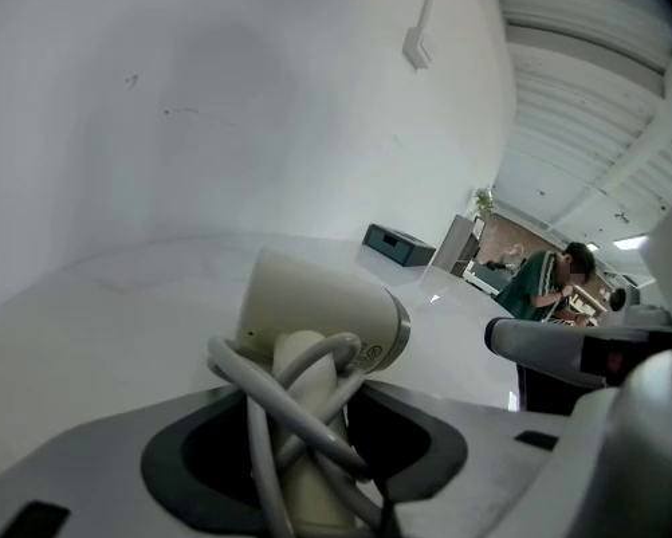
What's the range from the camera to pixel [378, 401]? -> 6.7 cm, roughly.
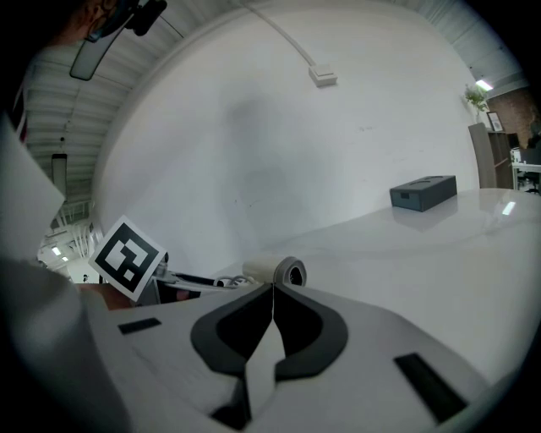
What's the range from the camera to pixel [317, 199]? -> 45.0 cm, roughly.
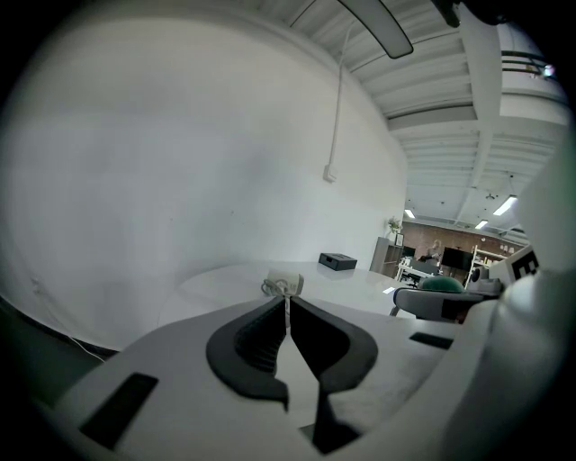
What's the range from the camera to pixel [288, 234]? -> 73.6 cm, roughly.
